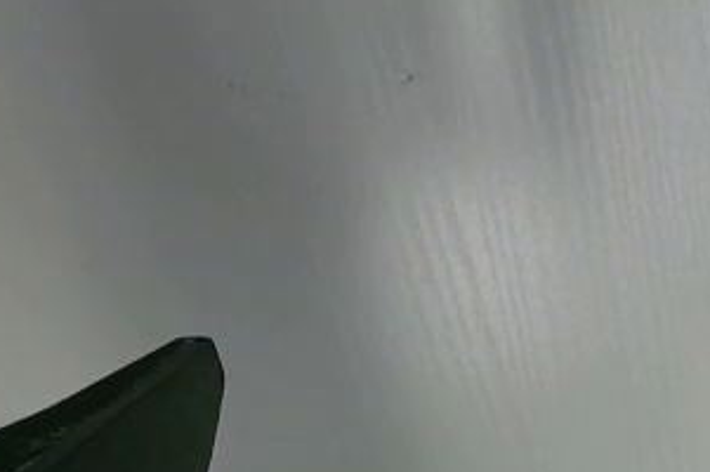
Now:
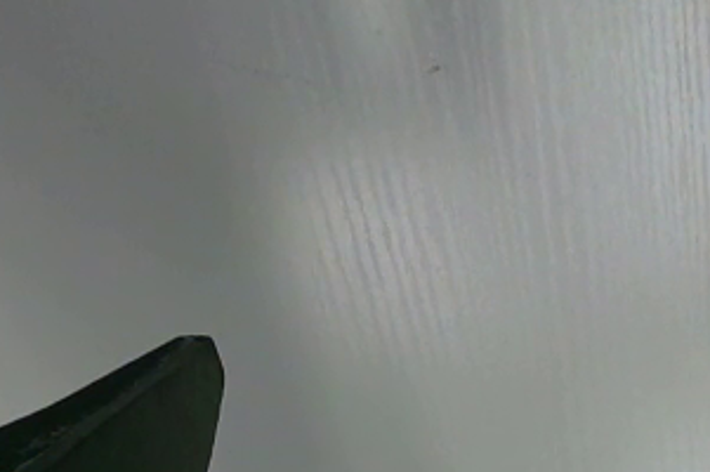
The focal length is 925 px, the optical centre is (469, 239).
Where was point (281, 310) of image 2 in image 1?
[272, 319]
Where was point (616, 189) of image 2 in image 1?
[608, 196]
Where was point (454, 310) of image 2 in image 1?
[445, 319]
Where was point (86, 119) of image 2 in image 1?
[76, 136]
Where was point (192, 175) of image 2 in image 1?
[179, 188]
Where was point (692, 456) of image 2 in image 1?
out of view
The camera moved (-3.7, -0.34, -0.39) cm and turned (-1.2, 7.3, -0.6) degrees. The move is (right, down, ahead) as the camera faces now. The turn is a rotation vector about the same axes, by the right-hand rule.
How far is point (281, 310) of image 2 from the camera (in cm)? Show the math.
Same point in image 1: (272, 319)
Lens distortion: small
With the camera's turn undone = (272, 319) rotated by (1.2, -7.3, 0.6) degrees = (144, 299)
Parallax in x = 144 - 281 = -137 px
Pixels from centre = 144 - 469 = -325 px
Depth = (focal length * move right - pixels from centre * move ahead) / parallax = (925 * (-3.7) - (-325) * (-0.39)) / (-137) = (-3422.5 - 126.75) / (-137) = -3549.25 / (-137) = 25.9 cm
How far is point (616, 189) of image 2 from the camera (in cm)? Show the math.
Same point in image 1: (608, 196)
Lens distortion: small
With the camera's turn undone = (608, 196) rotated by (1.2, -7.3, 0.6) degrees = (490, 178)
Parallax in x = 490 - 616 = -126 px
Pixels from centre = 490 - 469 = 21 px
Depth = (focal length * move right - pixels from centre * move ahead) / parallax = (925 * (-3.7) - 21 * (-0.39)) / (-126) = (-3422.5 - (-8.19)) / (-126) = -3414.31 / (-126) = 27.1 cm
